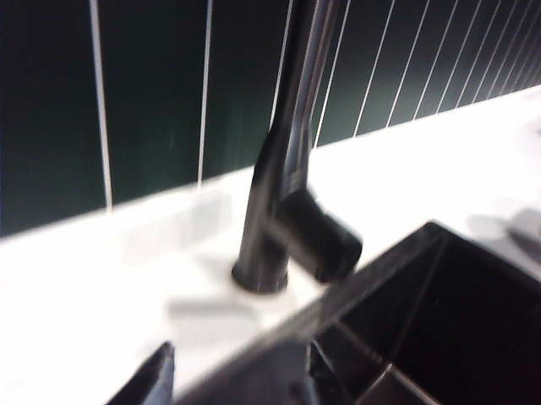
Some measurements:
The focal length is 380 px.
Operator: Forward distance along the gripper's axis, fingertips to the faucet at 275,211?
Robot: 16.5 cm
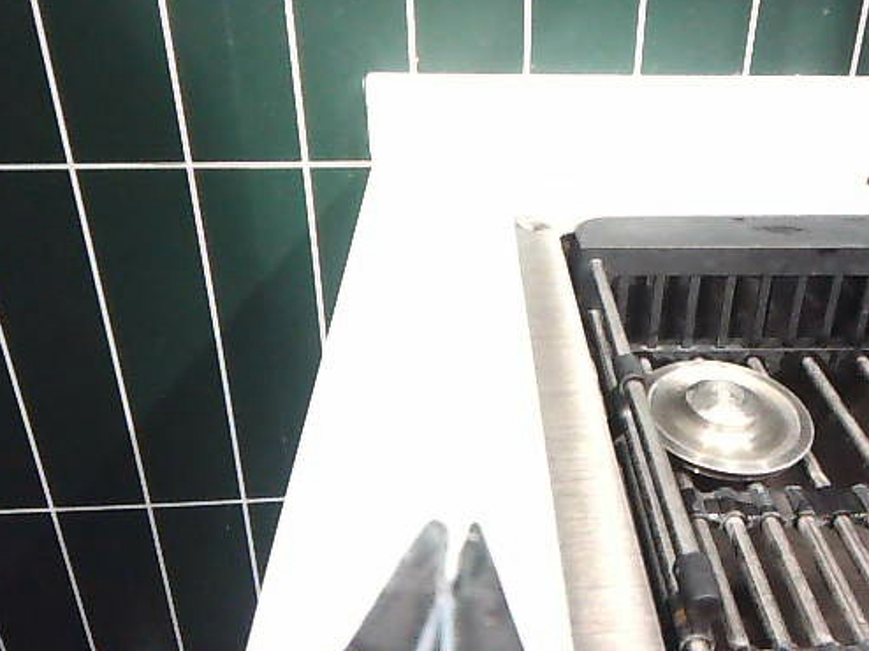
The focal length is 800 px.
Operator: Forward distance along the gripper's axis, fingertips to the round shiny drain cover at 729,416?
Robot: 23.0 cm
